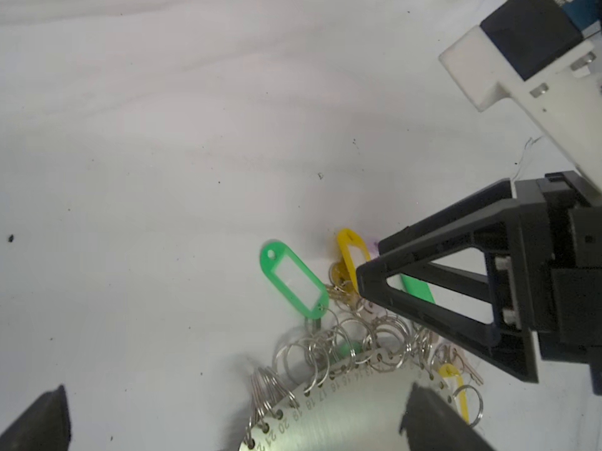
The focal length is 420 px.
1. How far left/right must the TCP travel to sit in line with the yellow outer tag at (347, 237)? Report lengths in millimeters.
73 mm to the right, approximately.
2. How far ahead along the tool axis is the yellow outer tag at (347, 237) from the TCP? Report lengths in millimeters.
Around 165 mm to go.
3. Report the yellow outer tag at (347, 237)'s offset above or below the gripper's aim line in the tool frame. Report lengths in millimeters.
Move the gripper 68 mm down.
